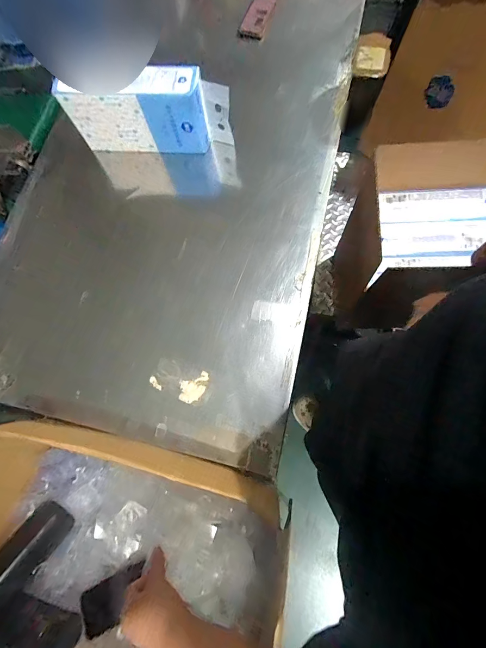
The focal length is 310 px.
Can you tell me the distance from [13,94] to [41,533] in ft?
3.75

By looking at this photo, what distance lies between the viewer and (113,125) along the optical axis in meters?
0.73

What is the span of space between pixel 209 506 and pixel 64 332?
52.9cm

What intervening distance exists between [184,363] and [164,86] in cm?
58.6

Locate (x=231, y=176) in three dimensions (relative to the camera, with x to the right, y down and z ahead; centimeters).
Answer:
(-3.4, -43.5, 90.4)

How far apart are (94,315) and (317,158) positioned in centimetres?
68.6

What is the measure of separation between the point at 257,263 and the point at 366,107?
141.5cm

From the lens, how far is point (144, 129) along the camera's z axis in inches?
29.00

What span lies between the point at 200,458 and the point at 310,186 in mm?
654

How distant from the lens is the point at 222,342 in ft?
2.18

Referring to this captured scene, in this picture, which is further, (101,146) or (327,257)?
(327,257)

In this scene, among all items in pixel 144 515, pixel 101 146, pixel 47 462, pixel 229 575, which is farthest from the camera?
pixel 101 146

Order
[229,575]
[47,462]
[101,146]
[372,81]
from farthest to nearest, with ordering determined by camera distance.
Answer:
1. [372,81]
2. [101,146]
3. [47,462]
4. [229,575]

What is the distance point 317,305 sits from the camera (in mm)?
1014

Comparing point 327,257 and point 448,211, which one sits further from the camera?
point 327,257

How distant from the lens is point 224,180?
3.015 ft

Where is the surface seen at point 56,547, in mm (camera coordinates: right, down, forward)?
(-375, 450, 618)

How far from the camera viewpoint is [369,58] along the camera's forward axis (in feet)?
5.00

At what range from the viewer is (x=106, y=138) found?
0.77 meters

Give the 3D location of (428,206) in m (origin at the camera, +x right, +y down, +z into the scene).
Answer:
(0.441, -0.281, 0.731)

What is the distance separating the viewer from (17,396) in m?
0.67

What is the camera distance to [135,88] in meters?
0.65

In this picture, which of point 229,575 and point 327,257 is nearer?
point 229,575
